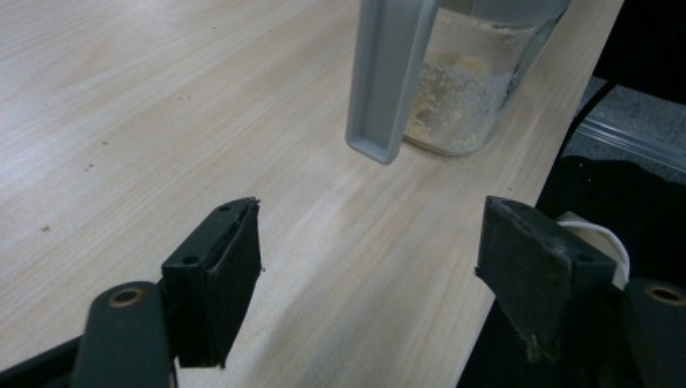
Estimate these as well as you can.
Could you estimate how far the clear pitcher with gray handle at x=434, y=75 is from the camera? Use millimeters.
141 millimetres
